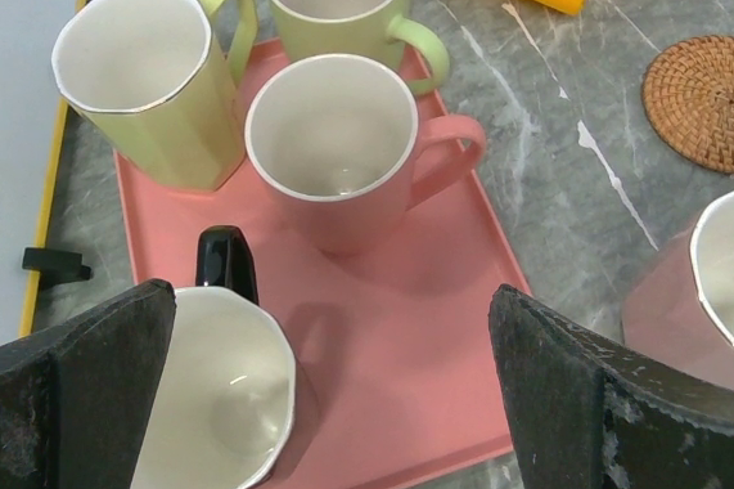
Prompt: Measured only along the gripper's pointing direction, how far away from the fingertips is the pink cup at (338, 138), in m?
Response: 0.162 m

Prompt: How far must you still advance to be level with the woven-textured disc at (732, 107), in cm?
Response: 20.8 cm

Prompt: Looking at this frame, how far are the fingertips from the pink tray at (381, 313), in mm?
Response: 184 mm

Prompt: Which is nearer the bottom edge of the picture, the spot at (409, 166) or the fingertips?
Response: the fingertips

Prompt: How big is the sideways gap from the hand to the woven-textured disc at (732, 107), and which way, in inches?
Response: right 10.0 in

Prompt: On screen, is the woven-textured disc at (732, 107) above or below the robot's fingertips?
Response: above

